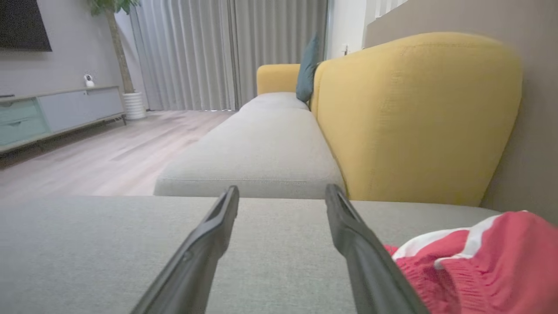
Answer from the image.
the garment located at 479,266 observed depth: 0.15 metres
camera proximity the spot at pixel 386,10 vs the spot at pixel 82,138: the spot at pixel 386,10
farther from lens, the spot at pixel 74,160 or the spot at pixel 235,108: the spot at pixel 235,108
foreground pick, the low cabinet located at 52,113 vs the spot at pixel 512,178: the spot at pixel 512,178
